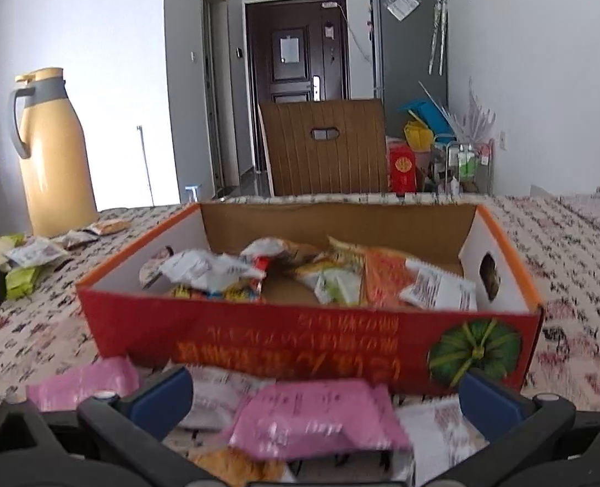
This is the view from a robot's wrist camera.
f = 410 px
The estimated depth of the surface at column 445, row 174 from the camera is 2183 mm.
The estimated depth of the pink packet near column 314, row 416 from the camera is 191 mm.
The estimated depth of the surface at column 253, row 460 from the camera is 193 mm.
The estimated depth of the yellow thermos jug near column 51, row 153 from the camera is 620 mm.
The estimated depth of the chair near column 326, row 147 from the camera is 1257 mm.
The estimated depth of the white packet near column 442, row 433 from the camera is 184 mm.
